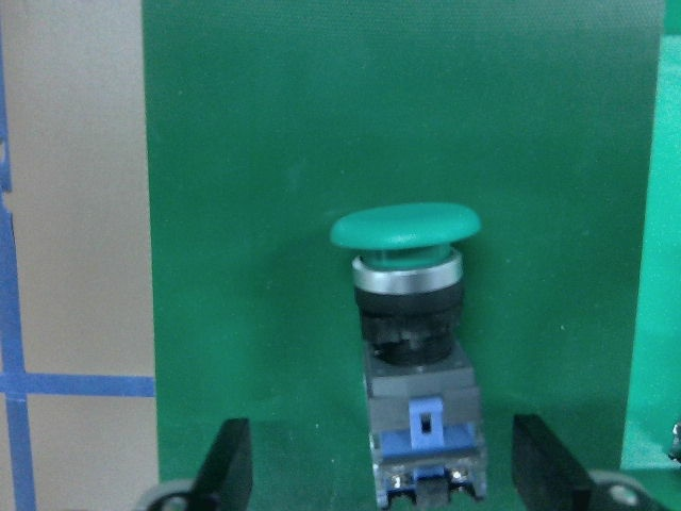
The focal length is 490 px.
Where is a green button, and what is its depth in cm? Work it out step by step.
Location: (398, 236)
Opposite edges: (332, 241), (476, 231)
Size in the image = √((476 − 332)² + (241 − 231)²) = 144 px
Physical size ≈ 3.9 cm
Depth = focal length × physical size / size in the image = 490 × 3.9 / 144 = 13.3 cm
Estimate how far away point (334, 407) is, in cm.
15.6
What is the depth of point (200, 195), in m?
0.145
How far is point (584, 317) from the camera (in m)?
0.152
